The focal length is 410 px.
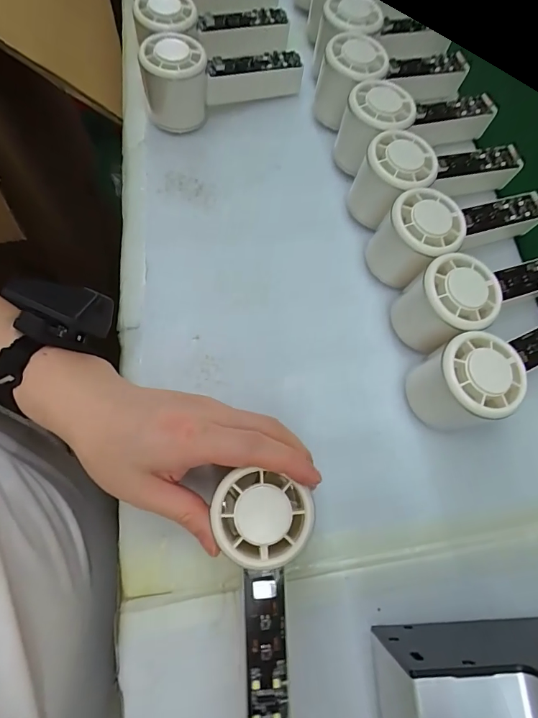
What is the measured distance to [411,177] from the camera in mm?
307

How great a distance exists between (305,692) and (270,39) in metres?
0.55

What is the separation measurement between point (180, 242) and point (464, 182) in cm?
25.2

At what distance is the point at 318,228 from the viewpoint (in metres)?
0.36

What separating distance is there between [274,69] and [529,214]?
0.26 m

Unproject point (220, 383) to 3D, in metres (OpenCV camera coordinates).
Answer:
(-0.037, 0.019, 0.313)

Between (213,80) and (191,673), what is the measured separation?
1.509 feet

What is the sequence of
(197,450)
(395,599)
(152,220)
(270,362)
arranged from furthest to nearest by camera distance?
(152,220), (270,362), (395,599), (197,450)

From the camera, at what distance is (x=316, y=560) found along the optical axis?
268 mm

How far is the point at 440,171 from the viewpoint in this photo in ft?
1.09

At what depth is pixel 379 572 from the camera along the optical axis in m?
0.27

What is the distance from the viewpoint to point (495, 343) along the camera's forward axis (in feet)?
0.87

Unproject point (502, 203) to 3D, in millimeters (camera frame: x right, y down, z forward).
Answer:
(194, -129, 337)

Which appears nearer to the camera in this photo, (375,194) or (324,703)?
(324,703)

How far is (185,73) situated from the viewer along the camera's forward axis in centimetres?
34.1

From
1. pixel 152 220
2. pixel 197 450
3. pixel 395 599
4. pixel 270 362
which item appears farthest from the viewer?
pixel 152 220

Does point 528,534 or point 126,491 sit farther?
point 528,534

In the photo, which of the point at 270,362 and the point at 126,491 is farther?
the point at 270,362

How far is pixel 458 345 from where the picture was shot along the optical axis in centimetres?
26.0

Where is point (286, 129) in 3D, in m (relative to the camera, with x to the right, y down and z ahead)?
(0.018, -0.232, 0.411)

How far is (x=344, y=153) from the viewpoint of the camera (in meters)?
0.36

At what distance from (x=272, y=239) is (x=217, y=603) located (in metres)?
0.28

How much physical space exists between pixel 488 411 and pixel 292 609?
0.17 metres
